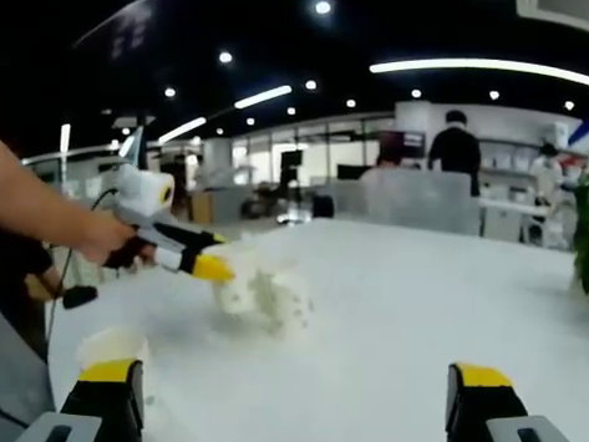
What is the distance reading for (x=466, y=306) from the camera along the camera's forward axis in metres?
0.382

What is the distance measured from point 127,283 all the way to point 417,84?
17.034ft

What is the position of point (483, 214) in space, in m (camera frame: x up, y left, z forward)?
(0.116, -1.915, 2.180)

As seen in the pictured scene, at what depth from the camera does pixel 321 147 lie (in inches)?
221.84

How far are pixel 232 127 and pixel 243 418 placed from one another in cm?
607.4

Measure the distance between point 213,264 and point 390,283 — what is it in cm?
37.5

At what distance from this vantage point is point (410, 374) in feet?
0.815

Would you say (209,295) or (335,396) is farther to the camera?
(209,295)

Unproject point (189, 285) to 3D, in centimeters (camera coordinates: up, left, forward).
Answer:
(-13.8, 23.0, 53.4)

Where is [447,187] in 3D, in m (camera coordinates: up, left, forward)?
(0.156, -0.644, 0.976)

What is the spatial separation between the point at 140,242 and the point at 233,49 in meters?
3.698

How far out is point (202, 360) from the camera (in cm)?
29.0

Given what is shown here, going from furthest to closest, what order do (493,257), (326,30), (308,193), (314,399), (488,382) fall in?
(308,193), (326,30), (493,257), (314,399), (488,382)

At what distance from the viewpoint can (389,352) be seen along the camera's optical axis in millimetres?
294

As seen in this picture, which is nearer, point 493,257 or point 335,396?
point 335,396

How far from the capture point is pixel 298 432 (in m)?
0.183

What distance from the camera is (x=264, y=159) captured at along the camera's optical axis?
5.617 m

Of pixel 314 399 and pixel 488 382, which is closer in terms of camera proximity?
pixel 488 382

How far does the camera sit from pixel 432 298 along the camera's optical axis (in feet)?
1.413

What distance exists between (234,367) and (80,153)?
256.90 inches

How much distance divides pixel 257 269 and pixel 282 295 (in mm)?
48

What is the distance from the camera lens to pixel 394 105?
4753 millimetres

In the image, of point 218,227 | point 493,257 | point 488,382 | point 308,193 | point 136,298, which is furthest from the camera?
point 308,193
